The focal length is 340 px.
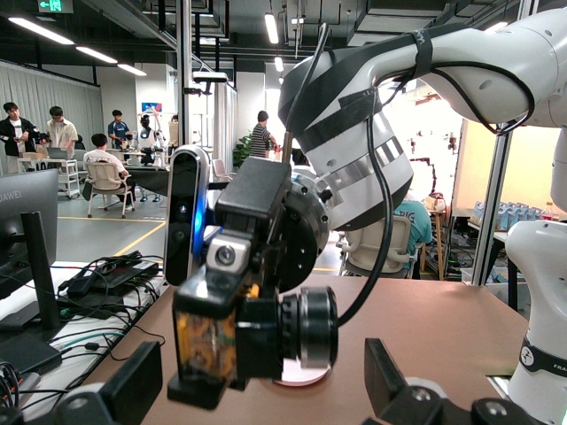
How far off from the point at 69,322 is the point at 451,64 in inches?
42.88

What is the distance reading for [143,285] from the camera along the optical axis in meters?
1.207

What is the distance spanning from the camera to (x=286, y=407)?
0.712 meters

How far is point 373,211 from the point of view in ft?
1.148

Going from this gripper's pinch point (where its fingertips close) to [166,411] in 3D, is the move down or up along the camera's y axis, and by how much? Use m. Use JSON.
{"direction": "down", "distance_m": 0.333}

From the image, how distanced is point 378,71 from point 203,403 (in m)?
0.335

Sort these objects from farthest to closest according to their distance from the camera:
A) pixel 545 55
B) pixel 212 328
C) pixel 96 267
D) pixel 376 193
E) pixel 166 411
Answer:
pixel 96 267 → pixel 166 411 → pixel 545 55 → pixel 376 193 → pixel 212 328

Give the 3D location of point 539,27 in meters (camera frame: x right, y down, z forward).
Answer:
(0.284, -0.212, 0.383)

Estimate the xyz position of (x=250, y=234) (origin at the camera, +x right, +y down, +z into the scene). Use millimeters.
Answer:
(-23, 11, 223)

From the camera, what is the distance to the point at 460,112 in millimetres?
430

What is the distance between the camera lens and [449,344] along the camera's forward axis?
3.163 ft

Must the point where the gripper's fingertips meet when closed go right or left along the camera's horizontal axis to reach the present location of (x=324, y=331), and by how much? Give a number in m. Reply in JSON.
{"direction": "right", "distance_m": 0.033}

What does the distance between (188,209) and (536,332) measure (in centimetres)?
77.5

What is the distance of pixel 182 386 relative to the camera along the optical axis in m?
0.215

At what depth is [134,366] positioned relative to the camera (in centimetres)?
12.6

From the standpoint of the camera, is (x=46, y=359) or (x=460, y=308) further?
(x=460, y=308)

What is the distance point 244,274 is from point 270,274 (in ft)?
0.190

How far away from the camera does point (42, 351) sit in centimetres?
79.6

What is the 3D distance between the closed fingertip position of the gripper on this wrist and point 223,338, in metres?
0.047

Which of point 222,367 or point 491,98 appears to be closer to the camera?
point 222,367

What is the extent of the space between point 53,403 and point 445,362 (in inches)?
35.26

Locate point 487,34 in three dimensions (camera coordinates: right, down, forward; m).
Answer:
(0.225, -0.204, 0.379)

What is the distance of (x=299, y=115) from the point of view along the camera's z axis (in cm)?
34.8

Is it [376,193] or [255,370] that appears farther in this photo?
[376,193]

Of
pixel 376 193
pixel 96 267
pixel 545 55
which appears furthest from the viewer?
pixel 96 267

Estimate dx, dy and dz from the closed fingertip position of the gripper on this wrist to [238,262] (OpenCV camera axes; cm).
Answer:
(-1.9, -3.4, 4.8)

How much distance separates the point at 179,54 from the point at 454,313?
50.79 inches
